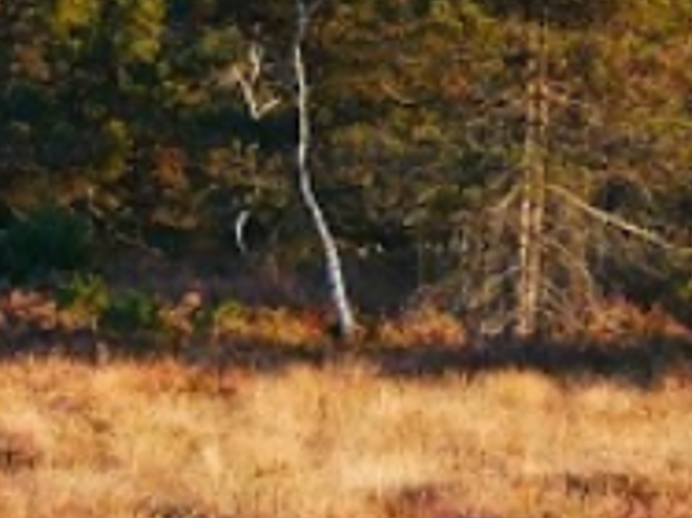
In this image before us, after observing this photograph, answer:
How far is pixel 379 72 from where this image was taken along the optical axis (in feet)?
108

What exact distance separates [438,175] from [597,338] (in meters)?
2.47

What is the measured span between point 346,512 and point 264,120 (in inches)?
860

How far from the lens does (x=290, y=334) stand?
33559 mm

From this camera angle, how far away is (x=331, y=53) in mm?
33957

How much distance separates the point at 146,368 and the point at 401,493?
12449 millimetres

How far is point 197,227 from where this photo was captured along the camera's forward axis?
152 ft

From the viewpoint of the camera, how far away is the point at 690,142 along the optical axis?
3212 cm

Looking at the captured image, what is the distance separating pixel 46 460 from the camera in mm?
18064

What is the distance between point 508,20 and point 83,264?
10675mm

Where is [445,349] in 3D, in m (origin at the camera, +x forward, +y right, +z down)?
(32.00, 1.07, 0.97)

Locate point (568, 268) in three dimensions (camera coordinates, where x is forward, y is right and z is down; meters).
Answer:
(33.16, 2.47, 0.10)

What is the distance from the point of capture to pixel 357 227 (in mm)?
38458

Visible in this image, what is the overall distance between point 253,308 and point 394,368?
19.3 ft

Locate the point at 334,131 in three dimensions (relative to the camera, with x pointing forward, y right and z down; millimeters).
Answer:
(33026, -108, -1403)

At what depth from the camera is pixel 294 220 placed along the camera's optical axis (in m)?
36.9

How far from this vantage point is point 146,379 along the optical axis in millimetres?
26515

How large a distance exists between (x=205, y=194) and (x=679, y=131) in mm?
11338
